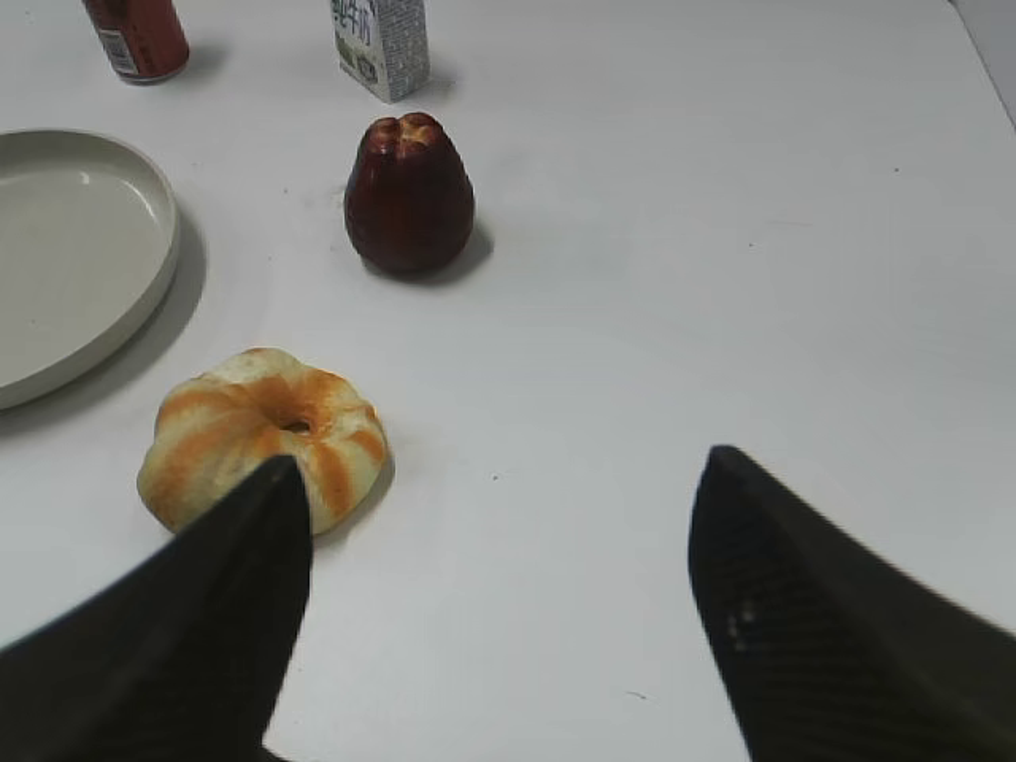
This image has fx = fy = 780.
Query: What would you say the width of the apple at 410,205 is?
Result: Approximately 0.068m.
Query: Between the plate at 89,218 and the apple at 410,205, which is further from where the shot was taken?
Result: The plate.
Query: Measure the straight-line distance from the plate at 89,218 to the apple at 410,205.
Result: Approximately 0.209m.
